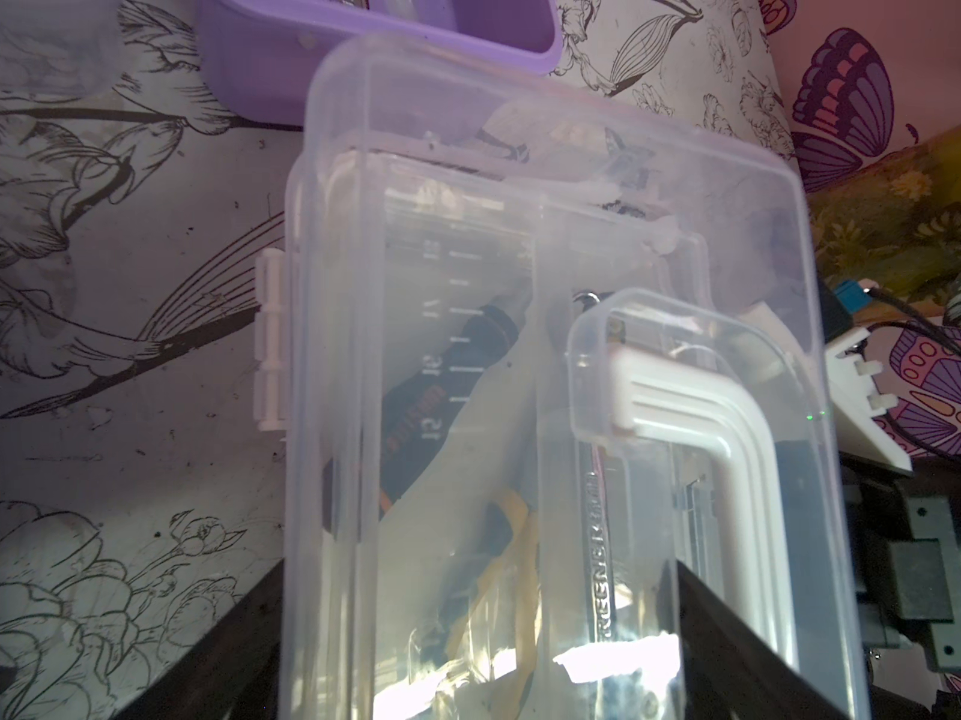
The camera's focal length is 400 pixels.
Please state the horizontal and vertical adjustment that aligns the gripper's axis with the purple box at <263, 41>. Left: 7.8 cm, up: 11.6 cm
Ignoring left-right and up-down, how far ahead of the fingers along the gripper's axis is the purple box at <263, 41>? 11.2 cm
